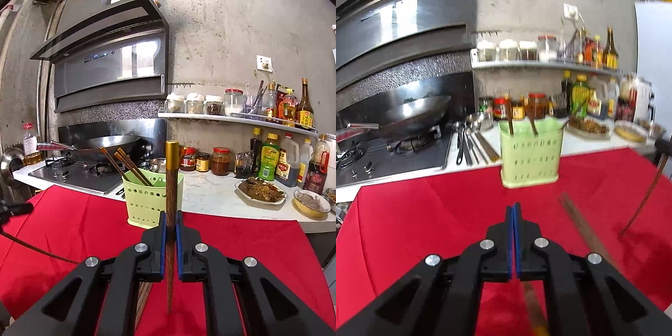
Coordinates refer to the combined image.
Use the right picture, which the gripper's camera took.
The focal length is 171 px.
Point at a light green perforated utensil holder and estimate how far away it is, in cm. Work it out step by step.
Position in the image: (530, 156)
Endpoints: (500, 153), (561, 150)
Size in the image = sqrt((561 - 500)^2 + (153 - 150)^2) = 61 px
True size ≈ 13.6 cm
Distance from the camera = focal length * true size / size in the image = 171 * 13.6 / 61 = 38.1 cm
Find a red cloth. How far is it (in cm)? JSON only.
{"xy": [423, 218], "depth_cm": 32.1}
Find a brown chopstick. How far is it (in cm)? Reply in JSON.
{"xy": [533, 306], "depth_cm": 18.3}
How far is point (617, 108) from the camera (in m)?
0.77
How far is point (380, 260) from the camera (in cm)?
22.1
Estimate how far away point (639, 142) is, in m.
0.60
